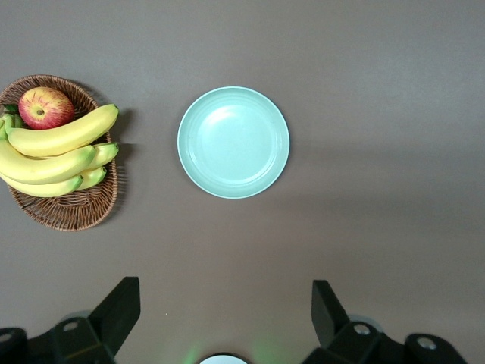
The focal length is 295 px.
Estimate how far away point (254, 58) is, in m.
0.508
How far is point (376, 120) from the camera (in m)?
0.532
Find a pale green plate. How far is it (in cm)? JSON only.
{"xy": [234, 143], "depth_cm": 54.1}
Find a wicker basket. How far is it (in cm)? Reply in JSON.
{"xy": [70, 214], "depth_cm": 56.4}
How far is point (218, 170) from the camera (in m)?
0.552
